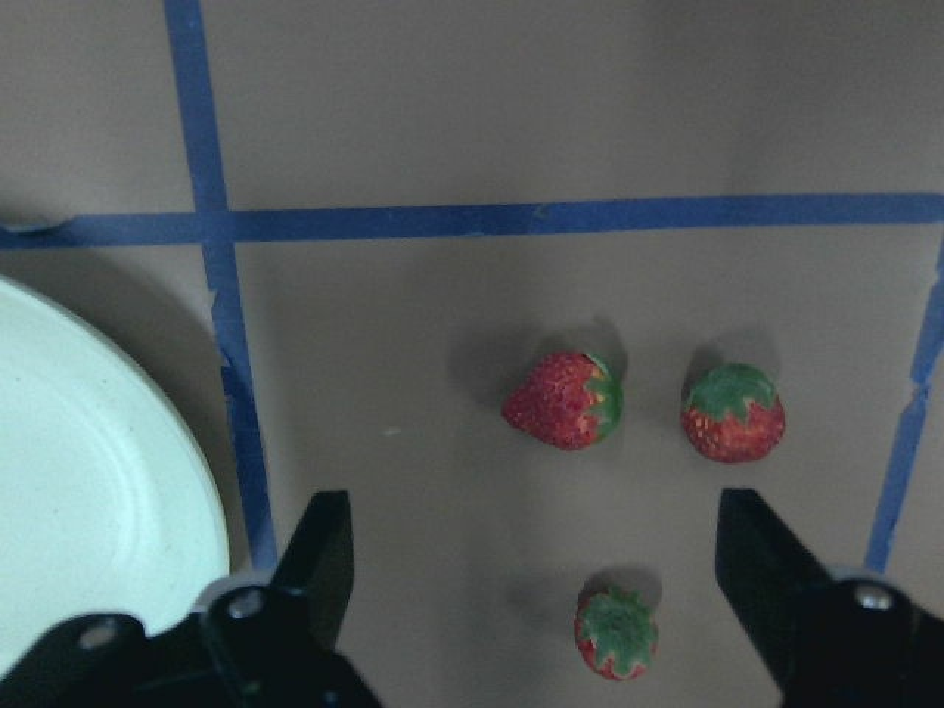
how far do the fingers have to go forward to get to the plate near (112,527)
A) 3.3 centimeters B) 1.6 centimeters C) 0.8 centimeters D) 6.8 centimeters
D
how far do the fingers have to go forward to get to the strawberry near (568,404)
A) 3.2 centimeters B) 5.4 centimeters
B
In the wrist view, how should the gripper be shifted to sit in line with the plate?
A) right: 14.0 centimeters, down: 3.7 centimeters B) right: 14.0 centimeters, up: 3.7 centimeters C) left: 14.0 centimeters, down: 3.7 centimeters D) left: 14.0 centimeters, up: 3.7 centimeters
C
